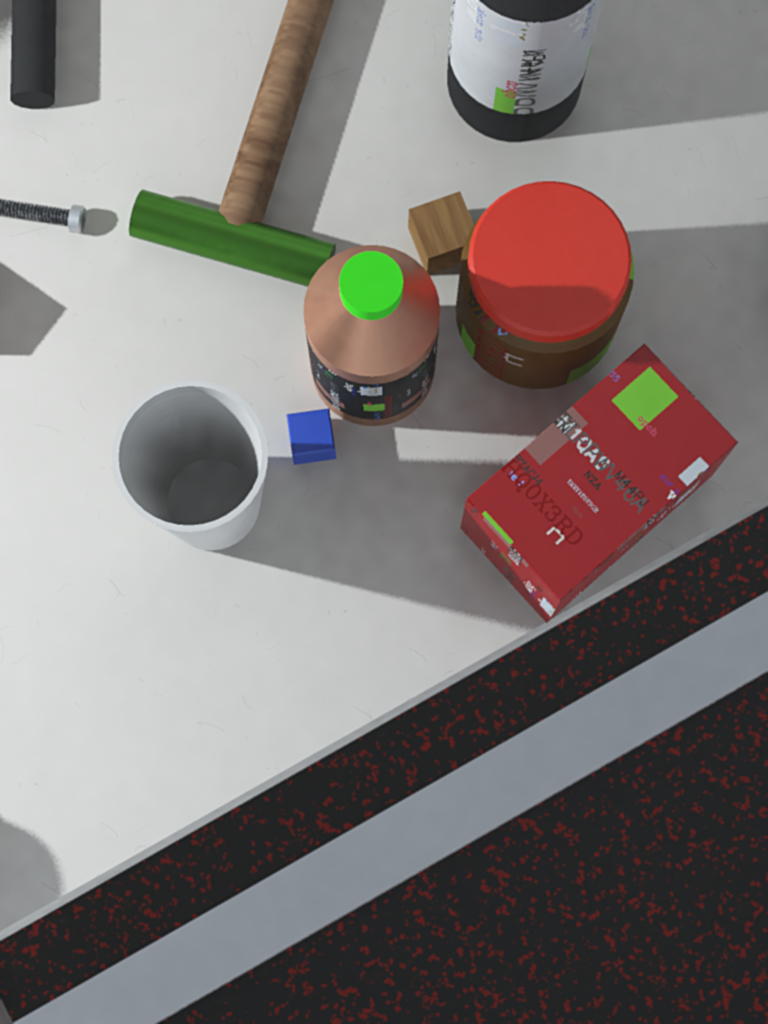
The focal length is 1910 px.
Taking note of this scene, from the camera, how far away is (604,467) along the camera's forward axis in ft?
3.118

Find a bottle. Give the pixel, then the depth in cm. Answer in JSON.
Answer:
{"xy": [372, 334], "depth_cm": 91.8}

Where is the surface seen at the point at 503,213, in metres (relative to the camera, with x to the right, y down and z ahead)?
(0.060, -0.150, 0.959)

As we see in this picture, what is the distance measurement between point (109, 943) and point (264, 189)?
100.7cm

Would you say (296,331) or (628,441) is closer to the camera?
(628,441)

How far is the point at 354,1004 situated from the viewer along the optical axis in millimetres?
1822

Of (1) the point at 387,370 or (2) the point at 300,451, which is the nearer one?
(1) the point at 387,370

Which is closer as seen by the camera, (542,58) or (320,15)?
(542,58)

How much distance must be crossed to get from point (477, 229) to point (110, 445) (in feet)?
0.770

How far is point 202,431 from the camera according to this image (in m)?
0.987

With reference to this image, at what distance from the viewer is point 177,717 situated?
1.006 meters

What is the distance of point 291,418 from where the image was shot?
3.325 ft

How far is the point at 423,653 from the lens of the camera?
101.2 centimetres

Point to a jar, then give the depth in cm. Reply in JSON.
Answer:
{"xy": [543, 284], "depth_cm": 95.1}

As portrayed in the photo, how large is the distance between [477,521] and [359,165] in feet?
0.753

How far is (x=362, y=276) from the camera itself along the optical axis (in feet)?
2.950

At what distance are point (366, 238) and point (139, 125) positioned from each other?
14.4 cm

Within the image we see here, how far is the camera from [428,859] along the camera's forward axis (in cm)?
55.6

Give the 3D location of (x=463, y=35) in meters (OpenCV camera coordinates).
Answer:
(0.041, -0.243, 0.976)
